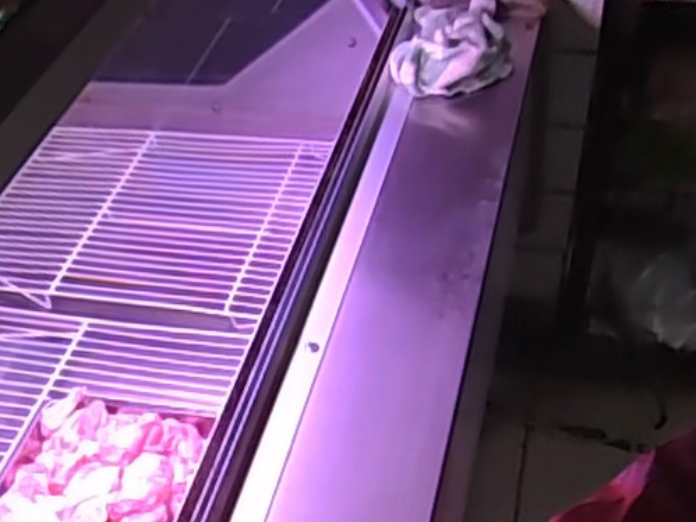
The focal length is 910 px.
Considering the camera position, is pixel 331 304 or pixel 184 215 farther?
pixel 184 215

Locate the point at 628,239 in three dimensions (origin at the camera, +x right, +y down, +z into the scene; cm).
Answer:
(55.1, -4.1, 181.8)

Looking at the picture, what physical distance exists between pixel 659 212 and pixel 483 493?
647mm

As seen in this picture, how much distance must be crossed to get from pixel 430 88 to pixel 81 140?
0.732 m

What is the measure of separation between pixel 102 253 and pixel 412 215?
2.150 ft

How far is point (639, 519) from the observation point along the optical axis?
48.1 centimetres

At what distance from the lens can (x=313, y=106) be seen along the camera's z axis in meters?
1.656

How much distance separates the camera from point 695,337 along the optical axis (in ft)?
6.214

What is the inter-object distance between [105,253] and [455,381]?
2.661 ft

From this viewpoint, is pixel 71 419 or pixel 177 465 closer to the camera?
pixel 177 465

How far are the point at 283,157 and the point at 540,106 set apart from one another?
18.03 inches

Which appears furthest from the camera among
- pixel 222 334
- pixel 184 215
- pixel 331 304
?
pixel 184 215

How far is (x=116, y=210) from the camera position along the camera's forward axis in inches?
64.04

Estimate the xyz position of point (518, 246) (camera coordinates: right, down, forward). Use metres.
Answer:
(0.321, -0.027, 1.738)

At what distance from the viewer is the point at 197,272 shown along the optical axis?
1529mm

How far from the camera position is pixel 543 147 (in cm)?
161.4

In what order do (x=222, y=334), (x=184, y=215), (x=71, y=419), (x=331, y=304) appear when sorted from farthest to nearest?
(x=184, y=215), (x=222, y=334), (x=71, y=419), (x=331, y=304)

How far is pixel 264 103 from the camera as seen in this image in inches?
66.51

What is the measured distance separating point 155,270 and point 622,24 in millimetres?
860

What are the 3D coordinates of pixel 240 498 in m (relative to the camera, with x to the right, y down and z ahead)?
(-0.099, 0.220, 0.831)

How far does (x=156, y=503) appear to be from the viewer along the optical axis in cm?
106.7

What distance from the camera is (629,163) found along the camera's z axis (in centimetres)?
172.0
